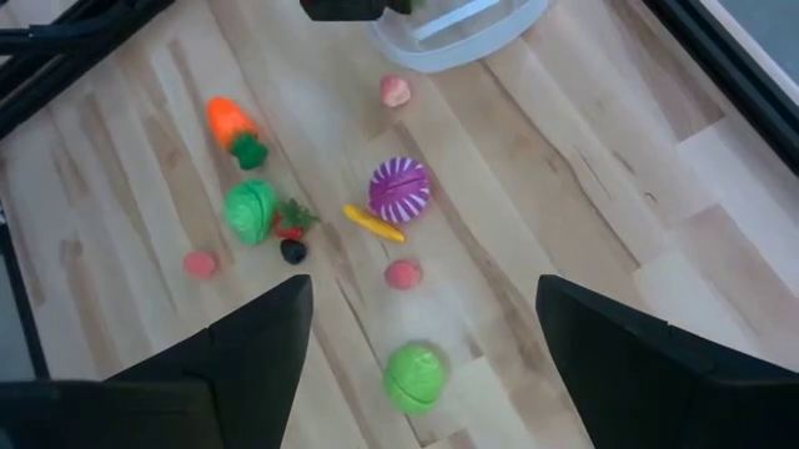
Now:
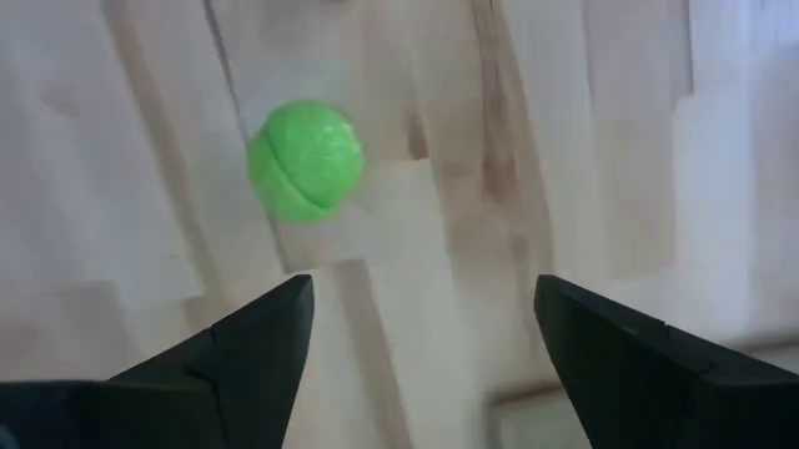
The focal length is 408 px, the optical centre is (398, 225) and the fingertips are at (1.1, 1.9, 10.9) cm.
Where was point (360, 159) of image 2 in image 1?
[440, 370]
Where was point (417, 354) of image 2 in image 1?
out of view
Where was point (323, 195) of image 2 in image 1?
[425, 396]
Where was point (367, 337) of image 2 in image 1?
out of view
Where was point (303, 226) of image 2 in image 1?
[420, 416]
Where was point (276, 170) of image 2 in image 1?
[396, 388]
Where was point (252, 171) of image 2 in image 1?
[386, 390]
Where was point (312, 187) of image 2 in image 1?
[417, 393]
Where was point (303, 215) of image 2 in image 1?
[417, 410]
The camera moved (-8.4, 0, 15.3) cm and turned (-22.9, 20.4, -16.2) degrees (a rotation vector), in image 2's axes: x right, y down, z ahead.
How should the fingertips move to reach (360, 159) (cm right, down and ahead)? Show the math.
In image 1: (440, 370)
Lens distortion: small
Corrected for the turn = (440, 370) rotated by (22.9, -20.4, 16.2) degrees = (275, 189)
Parallax in x = 275 − 360 = -85 px
Pixels from centre = 275 − 398 = -123 px
Depth = (focal length × move right − pixels from centre × move ahead) ÷ parallax = (408 × (-8.4) − (-123) × 15.3) ÷ (-85) = (-3427.2 − (-1881.9)) ÷ (-85) = -1545.3 ÷ (-85) = 18.2 cm
Right of the camera = (x − centre x) × depth ÷ focal length = (360 − 398) × 18.2 ÷ 408 = -1.7 cm
Down from the camera = (y − centre y) × depth ÷ focal length = (159 − 225) × 18.2 ÷ 408 = -2.9 cm
From the fingertips = (right, down, depth) − fingertips = (-1.7, -2.9, 18.2) − (1.1, 1.9, 10.9) = (-2.8, -4.8, 7.3) cm
Would closing now pinch that exact spot? no
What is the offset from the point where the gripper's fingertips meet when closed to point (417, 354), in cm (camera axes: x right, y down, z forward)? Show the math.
In image 1: out of view, so can't triangulate
Estimated depth ≈ 23.7 cm
Right of the camera = (x − centre x) × depth ÷ focal length = (417 − 398) × 23.7 ÷ 408 = 1.1 cm
Down from the camera = (y − centre y) × depth ÷ focal length = (354 − 225) × 23.7 ÷ 408 = 7.5 cm
From the fingertips = (right, down, depth) − fingertips = (1.1, 7.5, 23.7) − (1.1, 1.9, 10.9) = (0.0, 5.6, 12.8) cm
Would closing now pinch that exact spot? no
